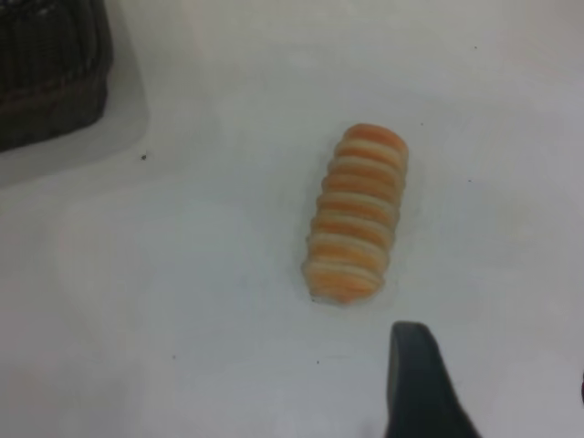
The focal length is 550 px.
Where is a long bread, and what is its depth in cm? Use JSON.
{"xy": [355, 214], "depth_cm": 40.7}
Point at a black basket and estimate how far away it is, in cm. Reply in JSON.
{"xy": [50, 68], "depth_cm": 45.5}
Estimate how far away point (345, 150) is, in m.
0.431
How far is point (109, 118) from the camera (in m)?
0.491
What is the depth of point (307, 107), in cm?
49.1
